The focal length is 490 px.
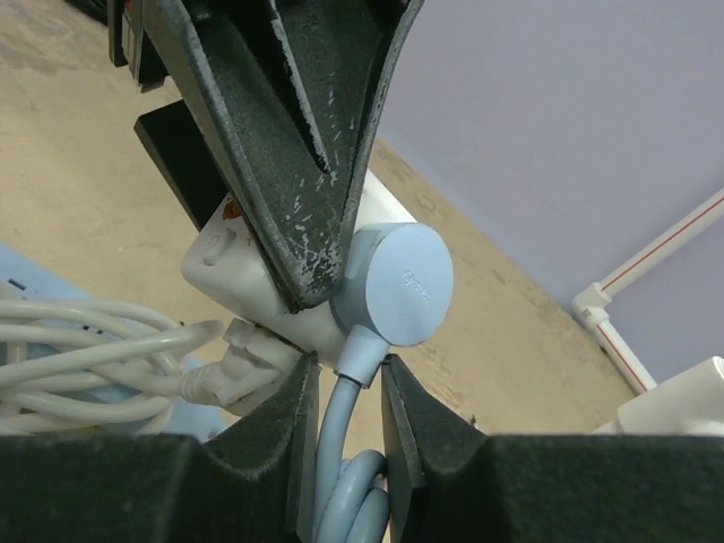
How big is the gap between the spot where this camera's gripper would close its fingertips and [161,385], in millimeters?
89

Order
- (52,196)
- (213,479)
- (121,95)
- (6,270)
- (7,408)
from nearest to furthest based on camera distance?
(213,479)
(7,408)
(6,270)
(52,196)
(121,95)

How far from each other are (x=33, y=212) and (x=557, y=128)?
57.2cm

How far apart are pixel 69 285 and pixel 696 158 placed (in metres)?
0.650

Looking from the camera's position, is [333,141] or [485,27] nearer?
[333,141]

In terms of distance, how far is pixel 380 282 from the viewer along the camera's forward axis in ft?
0.434

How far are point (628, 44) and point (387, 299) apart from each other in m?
0.583

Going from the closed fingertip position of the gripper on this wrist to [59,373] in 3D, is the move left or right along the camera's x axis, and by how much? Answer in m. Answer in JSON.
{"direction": "left", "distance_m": 0.105}

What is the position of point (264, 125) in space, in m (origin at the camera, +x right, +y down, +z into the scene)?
(-0.023, -0.035, 0.117)

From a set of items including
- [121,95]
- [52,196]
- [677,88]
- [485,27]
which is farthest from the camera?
[485,27]

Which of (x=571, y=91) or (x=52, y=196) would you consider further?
(x=571, y=91)

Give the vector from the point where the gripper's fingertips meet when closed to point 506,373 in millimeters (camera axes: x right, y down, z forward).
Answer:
(141, 70, 320)

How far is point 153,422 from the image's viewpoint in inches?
8.12

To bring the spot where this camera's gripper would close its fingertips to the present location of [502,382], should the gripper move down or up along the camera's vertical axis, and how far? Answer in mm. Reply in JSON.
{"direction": "down", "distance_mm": 75}

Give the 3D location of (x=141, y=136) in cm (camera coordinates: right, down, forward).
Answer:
(-8.1, -5.0, 18.1)

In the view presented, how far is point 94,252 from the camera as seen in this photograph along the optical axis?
286 mm

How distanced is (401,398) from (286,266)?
0.043m

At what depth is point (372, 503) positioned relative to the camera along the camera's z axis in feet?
0.347

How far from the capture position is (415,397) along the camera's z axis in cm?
10.5

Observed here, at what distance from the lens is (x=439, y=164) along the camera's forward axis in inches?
27.29

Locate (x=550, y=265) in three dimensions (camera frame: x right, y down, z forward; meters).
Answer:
(0.264, -0.008, 0.689)

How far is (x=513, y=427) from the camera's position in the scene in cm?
42.0

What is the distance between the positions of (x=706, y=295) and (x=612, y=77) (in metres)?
0.299

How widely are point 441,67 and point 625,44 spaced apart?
0.214 m

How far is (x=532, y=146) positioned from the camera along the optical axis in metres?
0.640

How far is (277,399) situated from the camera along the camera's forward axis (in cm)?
10.4

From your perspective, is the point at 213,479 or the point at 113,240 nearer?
the point at 213,479
